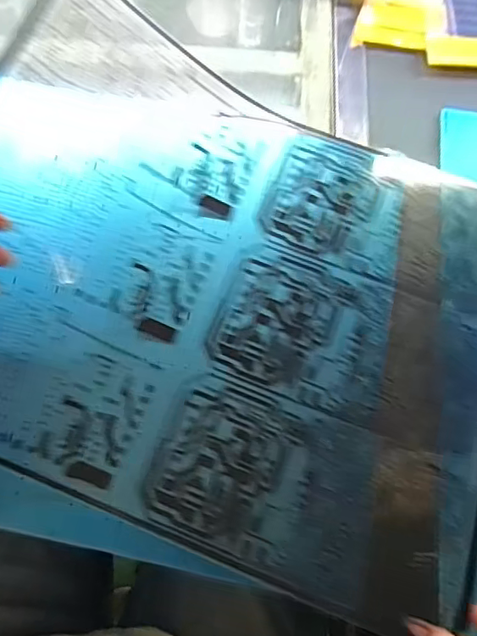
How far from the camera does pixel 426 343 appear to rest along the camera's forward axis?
0.48m

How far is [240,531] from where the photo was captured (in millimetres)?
400

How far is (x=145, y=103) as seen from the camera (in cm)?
50.0

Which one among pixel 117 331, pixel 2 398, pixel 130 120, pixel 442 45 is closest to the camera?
pixel 2 398

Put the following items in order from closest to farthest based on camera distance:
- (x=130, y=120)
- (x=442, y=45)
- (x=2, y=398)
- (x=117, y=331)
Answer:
(x=2, y=398), (x=117, y=331), (x=130, y=120), (x=442, y=45)

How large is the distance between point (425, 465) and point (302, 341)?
0.13 m

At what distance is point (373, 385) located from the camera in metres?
0.46

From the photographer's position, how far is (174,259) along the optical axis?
47.7 cm

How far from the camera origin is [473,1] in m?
0.63

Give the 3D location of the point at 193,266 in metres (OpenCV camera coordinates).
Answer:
(-0.041, -0.043, 0.479)

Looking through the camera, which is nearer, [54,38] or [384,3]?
[54,38]

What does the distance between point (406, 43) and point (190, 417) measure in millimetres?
443

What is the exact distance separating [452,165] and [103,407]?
39.7 cm

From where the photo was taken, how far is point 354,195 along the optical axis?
0.53 m

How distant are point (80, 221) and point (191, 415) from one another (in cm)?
18.2

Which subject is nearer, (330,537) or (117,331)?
(330,537)

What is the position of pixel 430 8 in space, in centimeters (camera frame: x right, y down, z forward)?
(19.1, -31.0, 60.9)

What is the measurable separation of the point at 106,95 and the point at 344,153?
22.4 centimetres

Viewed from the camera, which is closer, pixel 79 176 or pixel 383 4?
pixel 79 176

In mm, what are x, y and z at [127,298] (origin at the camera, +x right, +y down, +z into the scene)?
(-93, -14, 452)

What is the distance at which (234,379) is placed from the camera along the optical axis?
0.45m

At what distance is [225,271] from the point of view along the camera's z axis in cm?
48.3

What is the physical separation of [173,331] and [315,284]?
0.427 feet
